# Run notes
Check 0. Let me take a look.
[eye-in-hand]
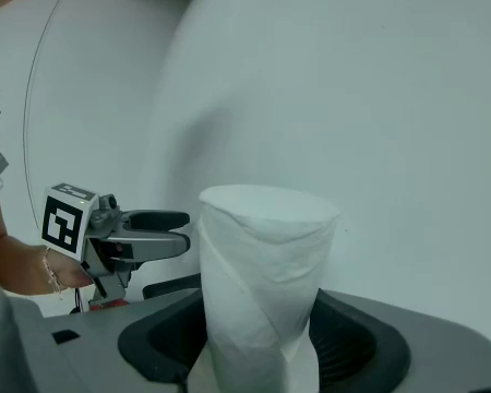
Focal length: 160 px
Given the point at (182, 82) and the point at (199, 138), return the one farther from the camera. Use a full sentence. From the camera's viewpoint, the farther of the point at (182, 82) and the point at (199, 138) is the point at (182, 82).
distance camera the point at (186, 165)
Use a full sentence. The distance between the camera and the point at (186, 165) comes out to 36.6 centimetres.
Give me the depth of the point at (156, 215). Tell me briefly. The depth of the point at (156, 215) is 26.5 centimetres.
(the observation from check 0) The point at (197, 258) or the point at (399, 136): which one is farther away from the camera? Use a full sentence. From the camera's viewpoint, the farther of the point at (197, 258) and the point at (399, 136) is the point at (197, 258).
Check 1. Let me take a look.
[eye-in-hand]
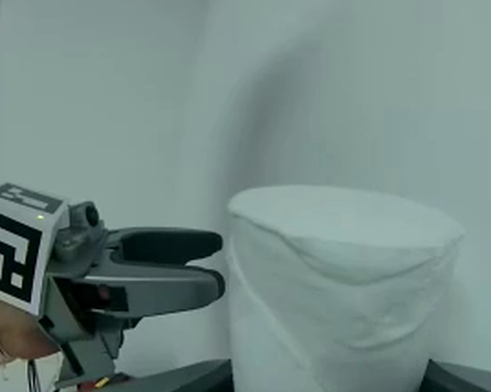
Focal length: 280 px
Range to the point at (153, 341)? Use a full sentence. The point at (153, 341) has a depth from the camera of 63.5 centimetres.
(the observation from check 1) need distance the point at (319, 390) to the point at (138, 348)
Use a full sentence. The Euclidean distance from the point at (319, 390) to the point at (138, 348) measures 72.7 centimetres.
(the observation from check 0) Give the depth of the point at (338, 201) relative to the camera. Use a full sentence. From where the picture was taken, the point at (338, 201) is about 12.4 centimetres away.
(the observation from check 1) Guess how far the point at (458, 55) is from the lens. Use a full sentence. In camera coordinates, the point at (458, 55) has a depth of 8.3 centimetres.
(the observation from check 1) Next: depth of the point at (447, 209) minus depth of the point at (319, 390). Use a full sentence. Relative to the point at (319, 390), the point at (447, 209) is further back by 3.2 centimetres.
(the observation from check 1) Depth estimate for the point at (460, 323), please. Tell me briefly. The scene depth at the point at (460, 323) is 7.2 centimetres.
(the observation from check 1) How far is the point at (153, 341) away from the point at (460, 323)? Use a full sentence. Taking depth into account, the point at (153, 341) and the point at (460, 323) are 71.1 centimetres apart.
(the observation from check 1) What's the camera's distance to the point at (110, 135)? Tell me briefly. The point at (110, 135) is at a depth of 98.9 centimetres.
